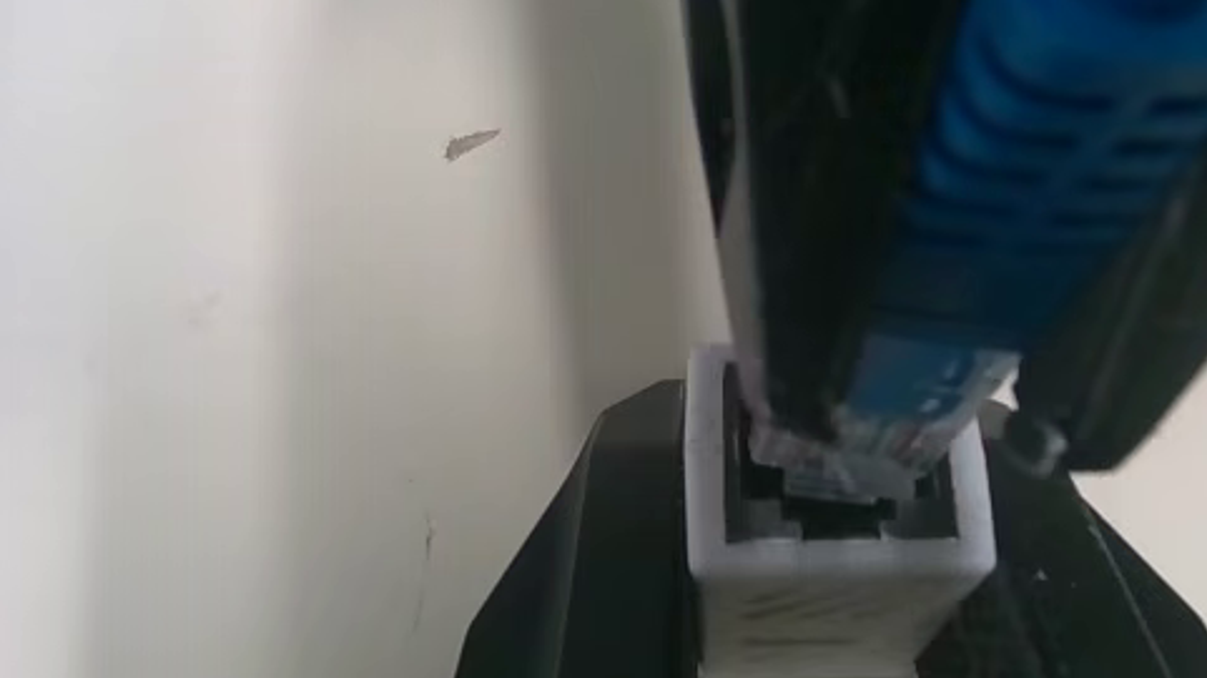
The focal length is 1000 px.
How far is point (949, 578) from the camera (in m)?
0.066
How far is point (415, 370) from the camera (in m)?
0.113
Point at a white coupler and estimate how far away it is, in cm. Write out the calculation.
Pixel: (836, 561)
Opposite edges: (686, 513), (989, 513)
Size in the image = 989 - 686 = 303 px
Real size ≈ 2.1 cm
Depth = focal length · real size / size in the image = 1000 · 2.1 / 303 = 6.9 cm
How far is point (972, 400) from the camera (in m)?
0.055
